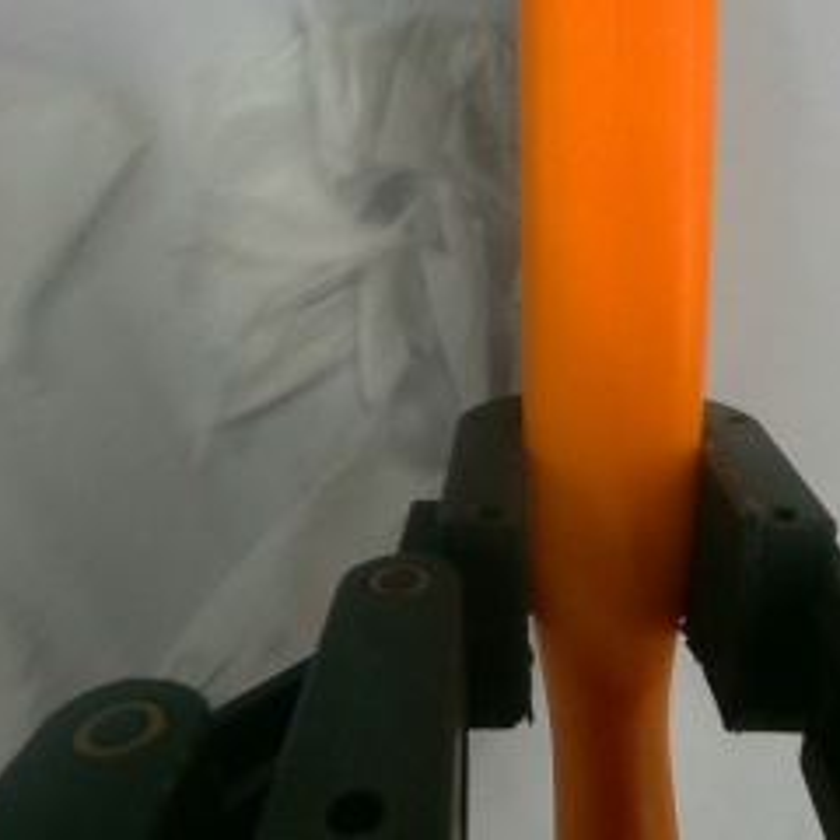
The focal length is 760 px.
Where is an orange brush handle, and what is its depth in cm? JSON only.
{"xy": [614, 54], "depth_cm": 7.8}
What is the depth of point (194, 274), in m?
0.14
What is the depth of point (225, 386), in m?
0.14
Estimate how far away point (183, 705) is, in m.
0.06
